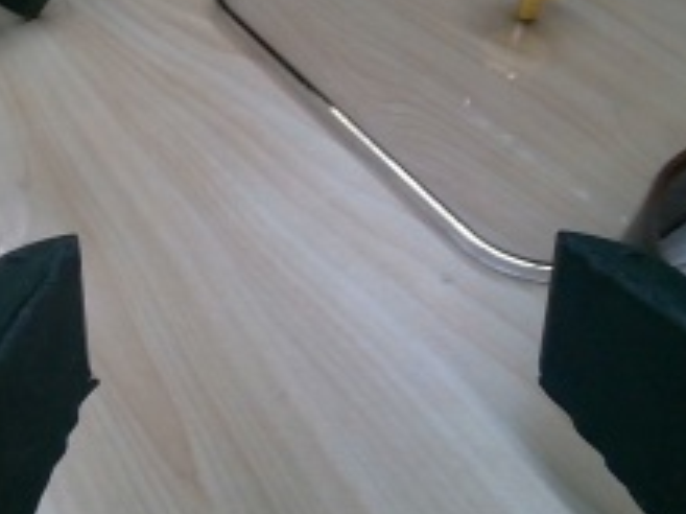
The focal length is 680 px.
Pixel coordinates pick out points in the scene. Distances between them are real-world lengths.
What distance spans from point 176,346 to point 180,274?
3.0 centimetres

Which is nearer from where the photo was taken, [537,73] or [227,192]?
[227,192]

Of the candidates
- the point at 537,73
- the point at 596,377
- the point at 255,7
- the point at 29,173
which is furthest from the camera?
the point at 255,7

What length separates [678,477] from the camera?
8.1 centimetres

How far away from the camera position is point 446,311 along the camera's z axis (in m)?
0.245

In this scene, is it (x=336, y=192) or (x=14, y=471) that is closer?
(x=14, y=471)

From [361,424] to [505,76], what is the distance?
0.601 ft

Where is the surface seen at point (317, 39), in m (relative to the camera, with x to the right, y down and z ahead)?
(-0.013, -0.107, 0.330)

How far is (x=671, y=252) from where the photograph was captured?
23.1 cm

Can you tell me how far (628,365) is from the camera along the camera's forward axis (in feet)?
0.287

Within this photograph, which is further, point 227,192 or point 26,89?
point 26,89

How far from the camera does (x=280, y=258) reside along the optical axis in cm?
25.3

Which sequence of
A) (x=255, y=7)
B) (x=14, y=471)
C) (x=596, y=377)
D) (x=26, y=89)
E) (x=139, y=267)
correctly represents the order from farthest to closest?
(x=255, y=7), (x=26, y=89), (x=139, y=267), (x=596, y=377), (x=14, y=471)

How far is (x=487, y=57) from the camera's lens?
1.078 ft

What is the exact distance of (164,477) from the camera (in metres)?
0.203

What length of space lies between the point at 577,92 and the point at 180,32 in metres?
0.190

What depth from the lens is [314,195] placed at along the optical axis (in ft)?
0.893

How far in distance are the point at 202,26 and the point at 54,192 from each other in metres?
0.123

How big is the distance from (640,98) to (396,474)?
8.17 inches

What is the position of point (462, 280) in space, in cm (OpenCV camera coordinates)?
(4.2, 0.8, 25.3)

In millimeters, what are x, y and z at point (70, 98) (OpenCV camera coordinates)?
(-126, -73, 298)

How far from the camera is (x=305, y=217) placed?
0.871 feet

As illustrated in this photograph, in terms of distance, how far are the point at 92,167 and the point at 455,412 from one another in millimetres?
172
